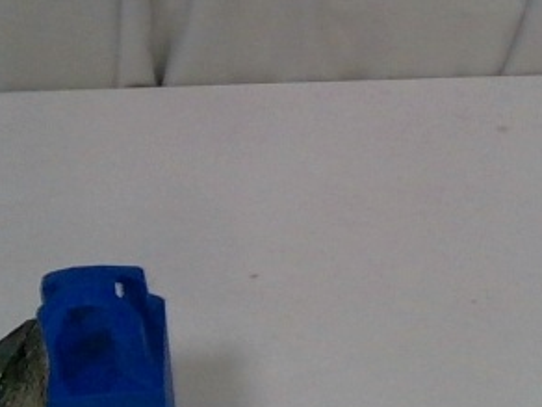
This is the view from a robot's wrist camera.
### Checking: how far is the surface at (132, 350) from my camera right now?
The camera is 247 millimeters from the surface at (132, 350).

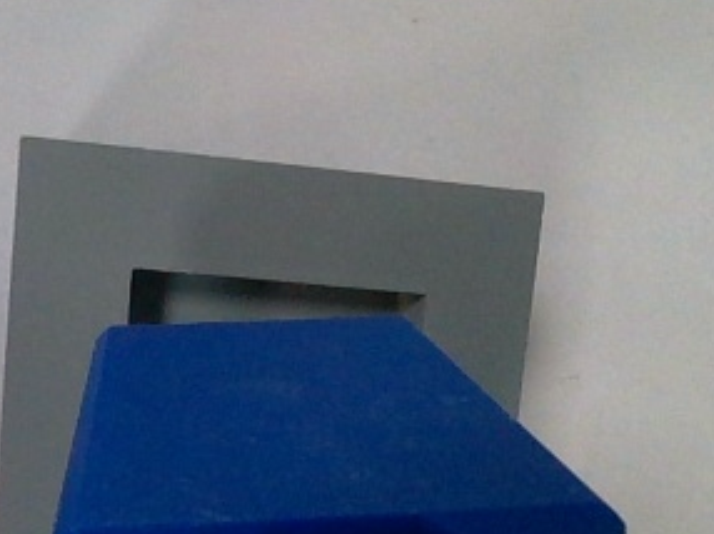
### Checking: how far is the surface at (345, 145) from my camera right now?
The camera is 263 millimeters from the surface at (345, 145).

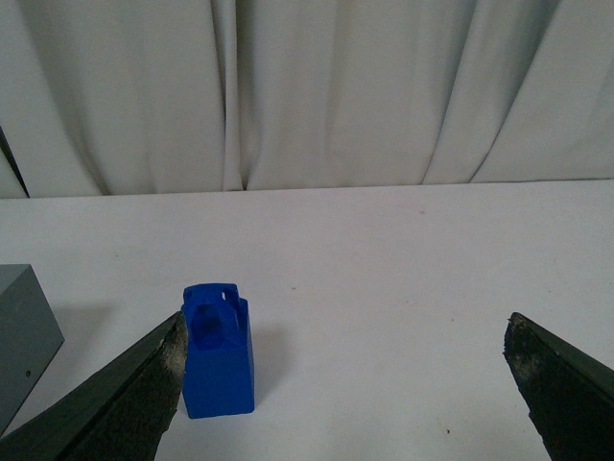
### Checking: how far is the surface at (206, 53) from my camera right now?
The camera is 466 millimeters from the surface at (206, 53).

